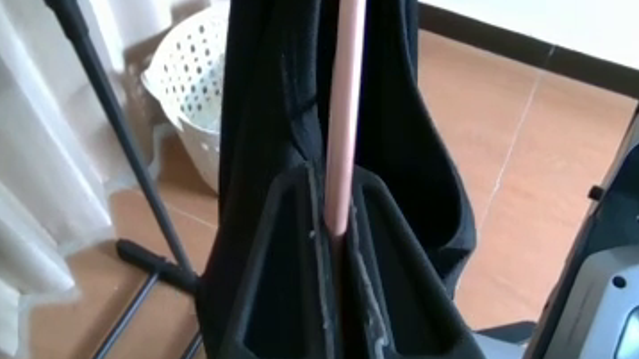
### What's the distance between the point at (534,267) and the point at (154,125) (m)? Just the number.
0.93

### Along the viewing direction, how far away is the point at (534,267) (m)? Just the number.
1.28

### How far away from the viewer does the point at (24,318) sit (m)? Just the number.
1.20

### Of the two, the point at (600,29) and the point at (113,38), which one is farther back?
point at (600,29)

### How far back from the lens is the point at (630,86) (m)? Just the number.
1.51

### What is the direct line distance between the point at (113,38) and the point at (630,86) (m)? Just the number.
1.24

